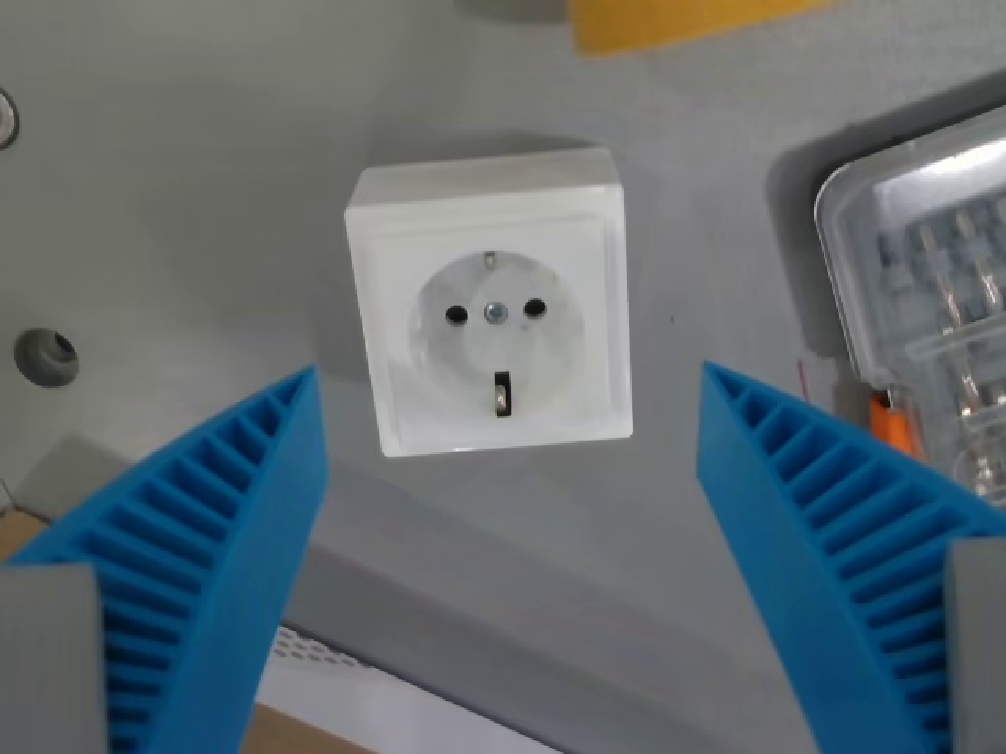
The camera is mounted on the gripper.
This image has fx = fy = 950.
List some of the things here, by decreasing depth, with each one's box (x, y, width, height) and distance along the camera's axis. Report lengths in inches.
1. white perforated panel: [269, 627, 105, 47], 11.5 in
2. orange plastic part: [869, 396, 51, 61], 10.1 in
3. clear plastic case: [816, 110, 190, 396], 9.2 in
4. white power socket: [346, 148, 287, 309], 8.8 in

